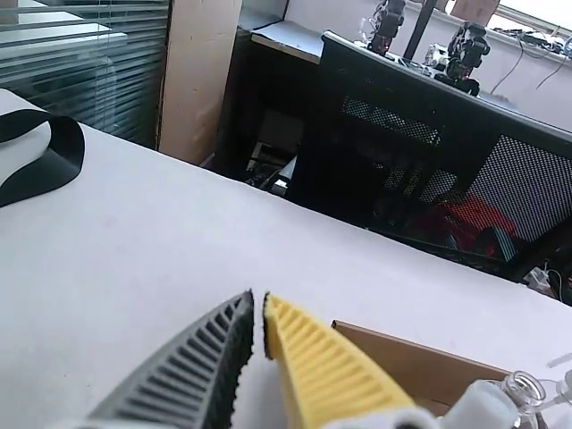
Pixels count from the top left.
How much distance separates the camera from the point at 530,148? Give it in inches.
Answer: Its depth is about 26.3 in.
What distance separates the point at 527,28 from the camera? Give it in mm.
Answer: Roughly 2106 mm.
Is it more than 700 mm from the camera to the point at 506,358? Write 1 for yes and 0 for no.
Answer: 0
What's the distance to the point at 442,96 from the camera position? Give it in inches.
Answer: The depth is 26.7 in.
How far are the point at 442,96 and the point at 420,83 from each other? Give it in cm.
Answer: My estimate is 4.2 cm.
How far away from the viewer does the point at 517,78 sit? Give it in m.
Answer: It's about 2.200 m away.
